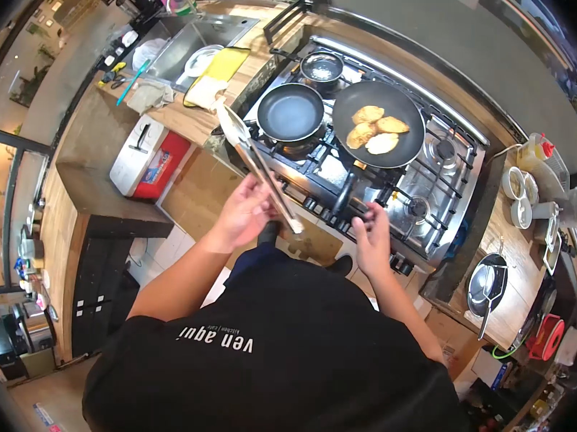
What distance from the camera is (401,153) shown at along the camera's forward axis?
1.800 ft

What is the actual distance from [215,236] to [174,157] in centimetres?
141.4

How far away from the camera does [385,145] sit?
569 mm

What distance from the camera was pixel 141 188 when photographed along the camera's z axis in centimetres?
137.1

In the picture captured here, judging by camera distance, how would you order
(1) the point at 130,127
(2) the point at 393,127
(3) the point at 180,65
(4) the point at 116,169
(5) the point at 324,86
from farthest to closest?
(1) the point at 130,127 > (4) the point at 116,169 > (3) the point at 180,65 > (5) the point at 324,86 > (2) the point at 393,127

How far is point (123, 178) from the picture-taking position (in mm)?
1247

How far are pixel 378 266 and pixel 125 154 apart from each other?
170.3cm

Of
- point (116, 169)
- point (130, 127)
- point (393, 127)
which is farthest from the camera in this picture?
point (130, 127)

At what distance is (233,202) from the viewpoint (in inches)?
16.17

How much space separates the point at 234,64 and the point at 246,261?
0.700m

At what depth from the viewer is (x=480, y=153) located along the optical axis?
540 millimetres

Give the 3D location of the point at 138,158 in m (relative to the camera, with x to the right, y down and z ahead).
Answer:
(-1.017, -0.396, 1.231)

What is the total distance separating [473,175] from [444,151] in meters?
0.140

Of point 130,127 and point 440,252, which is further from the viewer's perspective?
point 130,127

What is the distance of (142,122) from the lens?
125.5 cm

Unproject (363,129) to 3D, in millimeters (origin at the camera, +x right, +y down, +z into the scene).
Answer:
(218, -250, 581)

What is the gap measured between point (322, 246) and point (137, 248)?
4.507ft

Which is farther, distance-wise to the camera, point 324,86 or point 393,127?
point 324,86

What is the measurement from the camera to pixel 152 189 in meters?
1.482

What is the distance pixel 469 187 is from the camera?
1.821ft

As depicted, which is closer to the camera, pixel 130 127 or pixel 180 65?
pixel 180 65

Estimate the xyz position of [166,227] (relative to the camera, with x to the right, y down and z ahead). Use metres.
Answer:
(-0.937, 0.092, 1.526)

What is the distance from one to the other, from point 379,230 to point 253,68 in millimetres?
631
